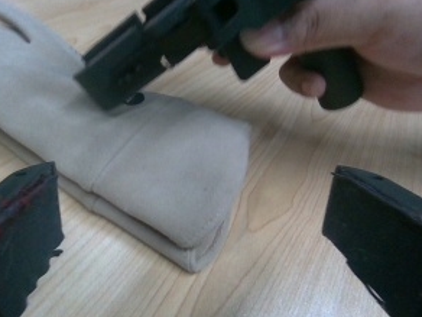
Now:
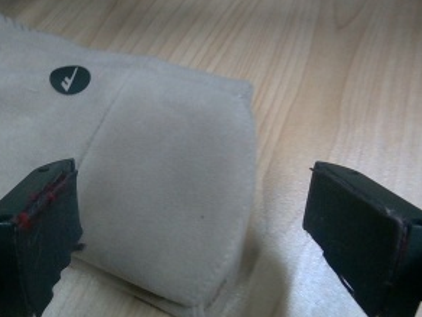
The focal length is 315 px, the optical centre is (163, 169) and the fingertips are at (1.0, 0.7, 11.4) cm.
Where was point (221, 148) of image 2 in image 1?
[224, 150]
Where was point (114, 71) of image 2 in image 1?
[161, 98]
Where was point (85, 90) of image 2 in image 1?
[140, 104]
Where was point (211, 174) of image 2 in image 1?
[215, 164]
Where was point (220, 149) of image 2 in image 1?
[223, 151]
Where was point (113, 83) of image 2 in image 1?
[159, 103]
